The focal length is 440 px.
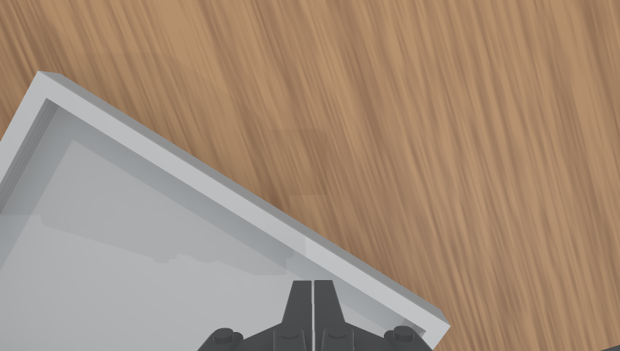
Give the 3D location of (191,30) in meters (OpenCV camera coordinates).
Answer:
(-0.043, -0.053, 0.160)

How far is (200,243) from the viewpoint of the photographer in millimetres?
170

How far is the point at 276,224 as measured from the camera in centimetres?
15.8

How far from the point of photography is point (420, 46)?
0.529 ft

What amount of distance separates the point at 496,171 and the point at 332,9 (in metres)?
0.088

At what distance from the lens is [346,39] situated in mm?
161

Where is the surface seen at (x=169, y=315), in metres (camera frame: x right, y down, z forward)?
(-0.056, 0.056, 0.175)

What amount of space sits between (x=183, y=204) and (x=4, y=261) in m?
0.075

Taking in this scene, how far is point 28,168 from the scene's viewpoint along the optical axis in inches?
6.52

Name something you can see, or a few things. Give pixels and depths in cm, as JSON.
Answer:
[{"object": "tray", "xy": [153, 241], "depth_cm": 17.0}]

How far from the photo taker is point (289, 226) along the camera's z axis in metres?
0.159

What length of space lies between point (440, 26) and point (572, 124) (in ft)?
0.207

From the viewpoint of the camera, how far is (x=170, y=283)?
0.567 ft

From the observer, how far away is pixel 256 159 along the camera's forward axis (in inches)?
6.61

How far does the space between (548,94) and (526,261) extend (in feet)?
0.215
